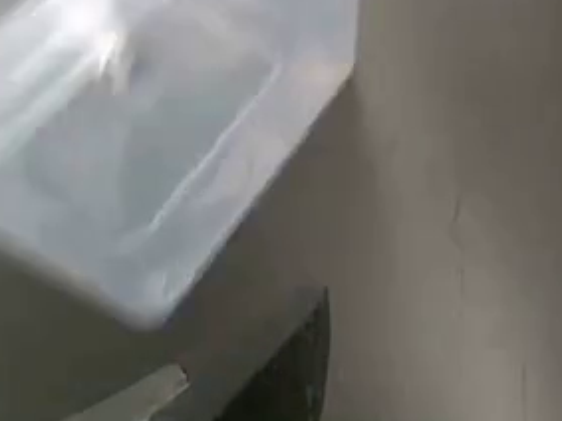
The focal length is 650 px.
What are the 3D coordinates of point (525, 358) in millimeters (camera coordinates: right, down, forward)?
(90, 55, 224)

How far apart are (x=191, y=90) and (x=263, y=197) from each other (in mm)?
82

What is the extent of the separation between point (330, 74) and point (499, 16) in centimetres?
9.7

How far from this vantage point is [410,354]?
0.762ft

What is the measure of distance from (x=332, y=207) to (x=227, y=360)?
18.9 cm

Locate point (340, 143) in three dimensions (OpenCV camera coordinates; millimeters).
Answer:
(27, -29, 278)

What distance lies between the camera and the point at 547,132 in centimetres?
26.6

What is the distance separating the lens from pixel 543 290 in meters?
0.234

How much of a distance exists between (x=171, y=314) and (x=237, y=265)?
3.0 centimetres

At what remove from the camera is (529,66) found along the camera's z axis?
0.283 meters

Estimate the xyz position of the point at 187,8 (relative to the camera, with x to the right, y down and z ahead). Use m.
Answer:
(-0.023, -0.052, 0.173)

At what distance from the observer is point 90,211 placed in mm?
193

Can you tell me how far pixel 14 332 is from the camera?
261mm

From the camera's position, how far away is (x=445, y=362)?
0.229 metres

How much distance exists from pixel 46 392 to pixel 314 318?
0.181m

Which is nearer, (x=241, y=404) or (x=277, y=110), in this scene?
(x=241, y=404)

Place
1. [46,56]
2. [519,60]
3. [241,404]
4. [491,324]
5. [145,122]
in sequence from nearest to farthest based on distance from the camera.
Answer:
[241,404] < [46,56] < [145,122] < [491,324] < [519,60]

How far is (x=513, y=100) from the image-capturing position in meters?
0.276

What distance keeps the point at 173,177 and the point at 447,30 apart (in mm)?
159

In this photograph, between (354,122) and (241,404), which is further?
(354,122)

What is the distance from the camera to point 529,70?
283 mm

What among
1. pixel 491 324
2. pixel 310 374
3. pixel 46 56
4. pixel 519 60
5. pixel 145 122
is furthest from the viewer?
pixel 519 60

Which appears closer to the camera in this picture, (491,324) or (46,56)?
(46,56)
